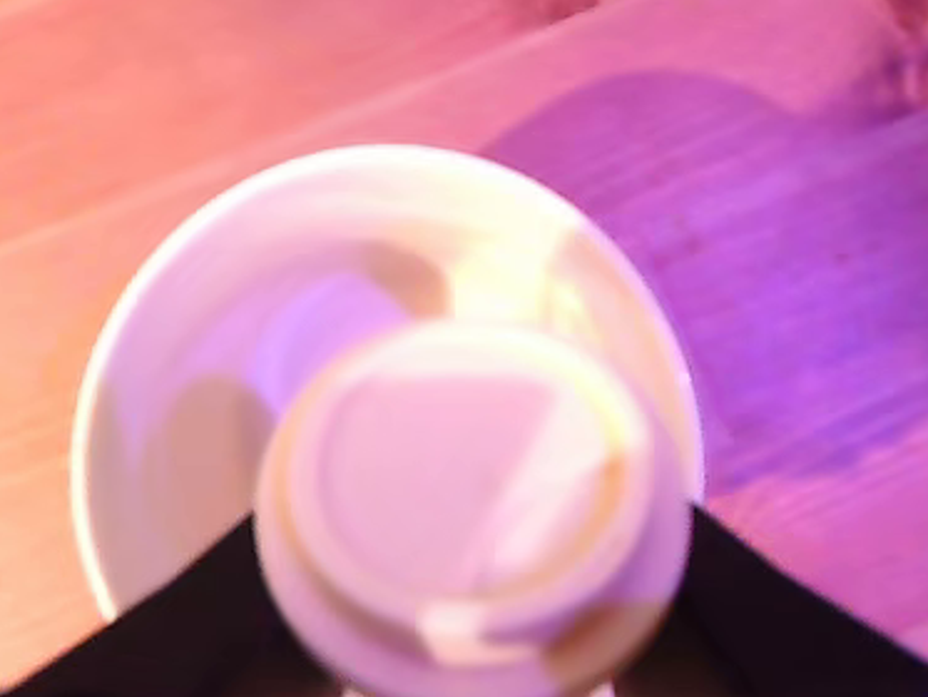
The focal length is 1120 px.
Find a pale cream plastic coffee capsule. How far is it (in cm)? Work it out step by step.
Position in the image: (473, 523)
Opposite edges: (323, 370), (618, 666)
Size in the image = √((618 - 323)² + (666 - 370)²) = 418 px
Physical size ≈ 3.2 cm
Distance from the camera = focal length · physical size / size in the image = 1120 · 3.2 / 418 = 8.6 cm
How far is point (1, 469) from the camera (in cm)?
21.8
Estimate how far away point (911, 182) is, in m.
0.23
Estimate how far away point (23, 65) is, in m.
0.23
